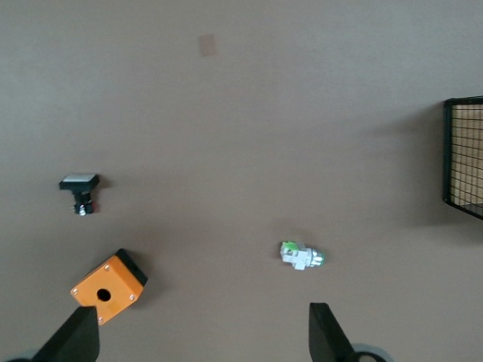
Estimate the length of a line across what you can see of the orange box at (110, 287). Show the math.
Real span: about 7.2 cm
Endpoints: (96, 269), (126, 307)
Apparent span = sqrt((126 - 96)^2 + (307 - 269)^2) = 48 px
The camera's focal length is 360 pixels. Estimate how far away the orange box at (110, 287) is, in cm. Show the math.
Depth = focal length * real span / apparent span = 360 * 7.2 / 48 = 54.0 cm
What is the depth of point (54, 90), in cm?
53.6
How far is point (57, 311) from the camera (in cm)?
60.8
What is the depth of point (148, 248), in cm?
58.1
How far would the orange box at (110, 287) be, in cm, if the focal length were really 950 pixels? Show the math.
Depth = focal length * real span / apparent span = 950 * 7.2 / 48 = 142.5 cm
